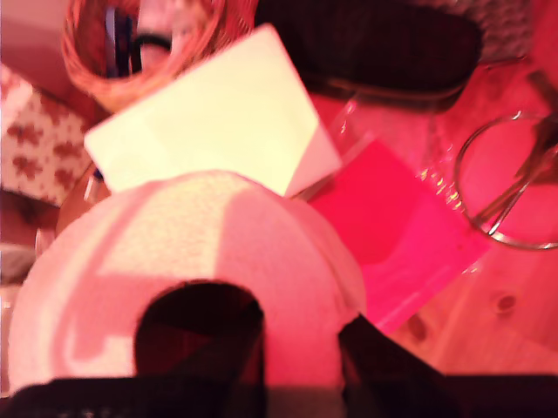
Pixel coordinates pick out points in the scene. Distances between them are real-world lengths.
> What's the distance between pixel x=500, y=310 and pixel x=32, y=105? Reply in plain English.
Around 511 mm, point to point.
> What's the distance between pixel x=455, y=202 and pixel x=318, y=281? Reply in plain English.
Around 343 mm, point to point.
> What's the distance between pixel x=112, y=184 and pixel x=487, y=172? Reply in plain English.
Around 382 mm, point to point.
> Quick one: how much further out is pixel x=461, y=292 than pixel x=318, y=281? Reply in plain English.
My estimate is 282 mm.
